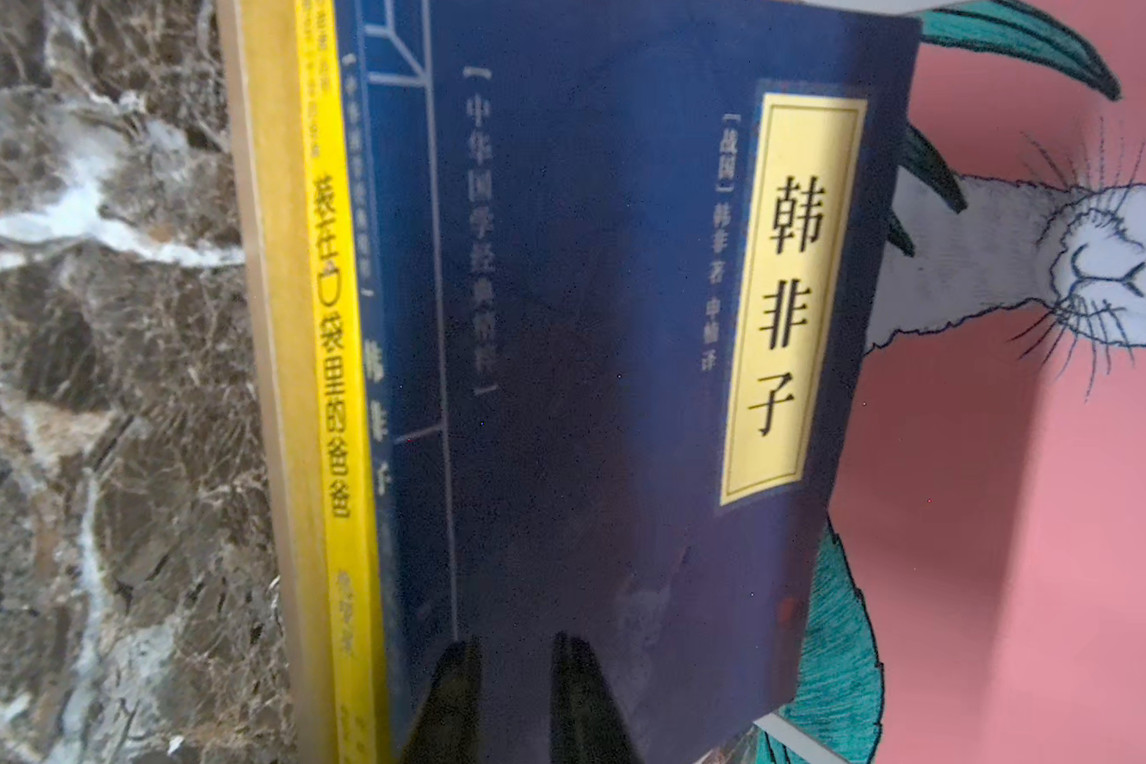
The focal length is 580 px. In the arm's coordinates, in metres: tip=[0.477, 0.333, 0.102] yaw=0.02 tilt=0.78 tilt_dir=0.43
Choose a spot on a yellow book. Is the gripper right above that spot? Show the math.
Yellow book: at (333, 344)
Going straight down, the gripper lands at: (443, 622)
Offset right in the image ≈ -0.010 m
Offset up in the image ≈ 0.047 m
Image right, in the arm's axes = (cos(yaw), sin(yaw)) = (cos(0.02), sin(0.02)) = (1.000, 0.020)
Image up, in the arm's axes = (-sin(yaw), cos(yaw)) = (-0.020, 1.000)
Move = offset right × image right + offset up × image up = -0.010 × (1.000, 0.020) + 0.047 × (-0.020, 1.000) = (-0.011, 0.047) m
Target = tip + move = (0.477, 0.333) + (-0.011, 0.047) = (0.466, 0.380) m
Distance to move = √((-0.011)² + 0.047²) = 0.048 m
Lined up (within 0.02 m)? 0.048 ≥ 0.02, so no
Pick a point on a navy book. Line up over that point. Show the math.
Navy book: at (606, 298)
Going straight down, the gripper lands at: (443, 622)
Offset right in the image ≈ 0.032 m
Offset up in the image ≈ 0.053 m
Image right, in the arm's axes = (cos(yaw), sin(yaw)) = (cos(0.02), sin(0.02)) = (1.000, 0.020)
Image up, in the arm's axes = (-sin(yaw), cos(yaw)) = (-0.020, 1.000)
Move = offset right × image right + offset up × image up = 0.032 × (1.000, 0.020) + 0.053 × (-0.020, 1.000) = (0.031, 0.054) m
Target = tip + move = (0.477, 0.333) + (0.031, 0.054) = (0.508, 0.387) m
Distance to move = √(0.031² + 0.054²) = 0.062 m
Lined up before the move (within 0.02 m)? 0.062 ≥ 0.02, so no
